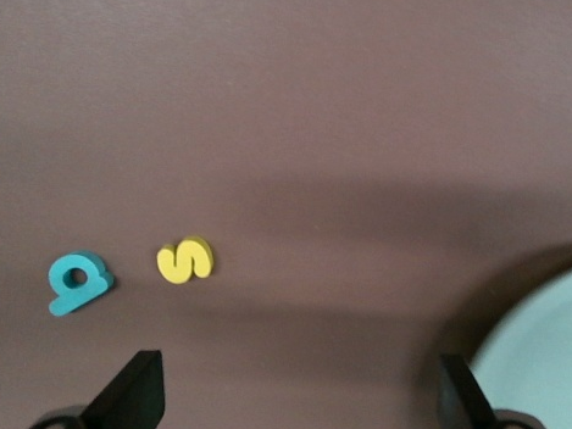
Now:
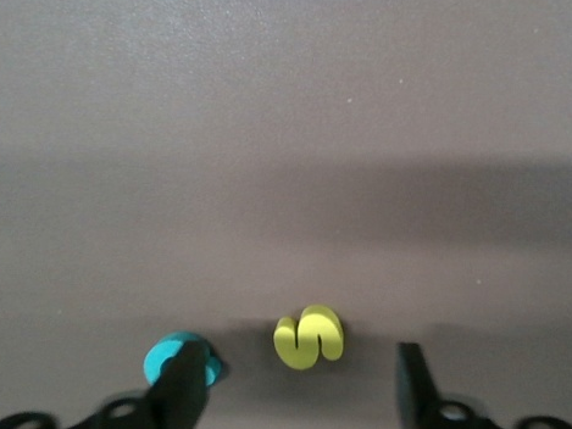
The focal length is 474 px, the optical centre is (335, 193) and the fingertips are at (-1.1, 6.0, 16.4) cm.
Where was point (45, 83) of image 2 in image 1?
out of view
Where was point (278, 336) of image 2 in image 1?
[161, 256]
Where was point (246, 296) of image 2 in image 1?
[139, 224]
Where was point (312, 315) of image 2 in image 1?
[188, 242]
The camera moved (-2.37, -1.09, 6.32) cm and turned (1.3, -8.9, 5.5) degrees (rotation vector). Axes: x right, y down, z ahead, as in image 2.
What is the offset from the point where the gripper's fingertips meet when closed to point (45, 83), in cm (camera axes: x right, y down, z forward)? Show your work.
Match in image 1: out of view, so can't triangulate
Estimated depth ≈ 16.9 cm
Right of the camera ≈ -10.5 cm
Down from the camera ≈ -4.0 cm
Offset = (right, down, depth) - fingertips = (-10.5, -4.0, 16.9) - (-1.1, 6.0, 16.4) = (-9.4, -10.0, 0.5) cm
Between the fingers? no
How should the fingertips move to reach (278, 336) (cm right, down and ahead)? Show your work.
Match in image 1: (161, 256)
Lens distortion: small
Without the rotation = (161, 256) rotated by (-1.3, 8.9, -5.5) degrees = (247, 276)
Parallax in y = 276 - 336 = -60 px
Pixels from centre = 276 - 193 = 83 px
Depth = (focal length · move down - pixels from centre · move ahead) / parallax = (474 · (-1.09) - 83 · 6.32) / (-60) = (-516.66 - 524.56) / (-60) = -1041.22 / (-60) = 17.4 cm
Right of the camera = (x - centre x) · depth / focal length = (278 - 335) · 17.4 / 474 = -2.1 cm
Down from the camera = (y - centre y) · depth / focal length = (336 - 193) · 17.4 / 474 = 5.2 cm
Offset = (right, down, depth) - fingertips = (-2.1, 5.2, 17.4) - (-1.1, 6.0, 16.4) = (-1.0, -0.8, 1.0) cm
Between the fingers? maybe
